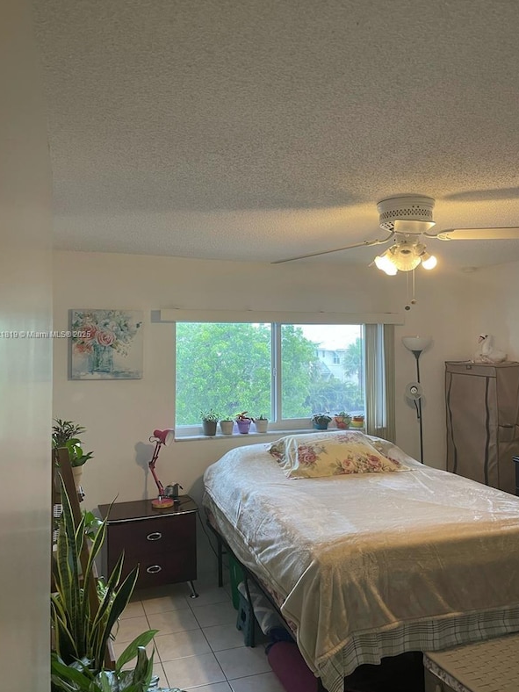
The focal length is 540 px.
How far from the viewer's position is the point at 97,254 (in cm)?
364

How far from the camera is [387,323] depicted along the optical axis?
4373 mm

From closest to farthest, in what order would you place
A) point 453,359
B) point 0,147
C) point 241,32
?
point 0,147
point 241,32
point 453,359

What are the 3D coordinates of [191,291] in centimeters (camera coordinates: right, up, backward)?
(-49, 40, -389)

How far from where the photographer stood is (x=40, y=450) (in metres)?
0.98

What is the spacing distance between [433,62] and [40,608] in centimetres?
135

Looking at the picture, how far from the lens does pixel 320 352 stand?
14.3ft

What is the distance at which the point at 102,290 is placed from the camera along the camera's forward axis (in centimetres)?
366

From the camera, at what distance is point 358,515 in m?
2.59

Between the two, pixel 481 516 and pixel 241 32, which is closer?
pixel 241 32

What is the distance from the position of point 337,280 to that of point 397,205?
204 cm

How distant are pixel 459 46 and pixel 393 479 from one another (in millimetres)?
2683

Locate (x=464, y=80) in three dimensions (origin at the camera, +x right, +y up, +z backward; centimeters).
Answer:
(48, 63, -126)

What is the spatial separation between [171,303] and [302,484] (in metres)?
1.56

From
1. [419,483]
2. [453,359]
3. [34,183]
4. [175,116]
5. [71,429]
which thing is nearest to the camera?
[34,183]

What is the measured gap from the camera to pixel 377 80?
49.5 inches

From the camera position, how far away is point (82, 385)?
3.60 m

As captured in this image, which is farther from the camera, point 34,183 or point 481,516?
point 481,516

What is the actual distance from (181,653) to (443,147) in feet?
9.15

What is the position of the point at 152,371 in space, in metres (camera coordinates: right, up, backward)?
(-0.76, -0.18, -3.79)

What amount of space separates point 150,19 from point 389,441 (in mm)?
3807

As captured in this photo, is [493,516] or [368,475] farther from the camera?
[368,475]

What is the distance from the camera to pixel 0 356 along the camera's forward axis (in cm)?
50
